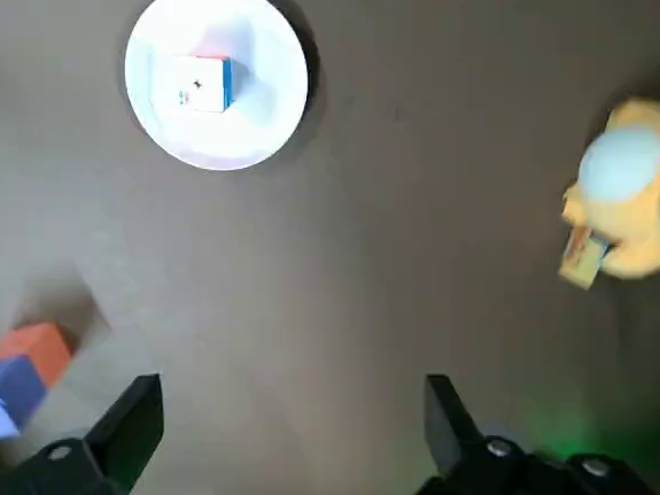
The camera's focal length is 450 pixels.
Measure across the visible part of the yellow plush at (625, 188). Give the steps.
Actual size ≈ 18.7 cm
Opposite edges: (625, 102), (625, 277)
Size in the image = 277 - 102 = 175 px
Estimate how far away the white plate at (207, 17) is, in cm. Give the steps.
Actual size ≈ 18.5 cm
Opposite edges: (125, 75), (307, 75)
Size in the image = 307 - 125 = 182 px
Distance = focal length * actual size / size in the image = 450 * 18.5 / 182 = 45.7 cm
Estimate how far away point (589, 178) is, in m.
0.45
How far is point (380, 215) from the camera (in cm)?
52.7
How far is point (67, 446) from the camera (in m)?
0.10
